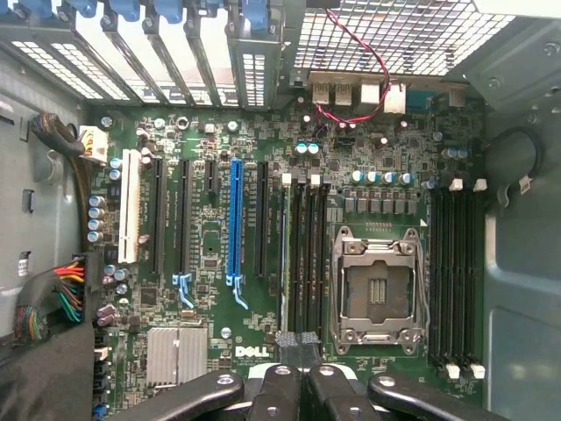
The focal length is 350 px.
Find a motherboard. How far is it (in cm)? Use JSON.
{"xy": [248, 227], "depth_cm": 27.8}
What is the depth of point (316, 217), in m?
0.279
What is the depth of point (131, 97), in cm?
26.0
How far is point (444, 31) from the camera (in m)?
0.194
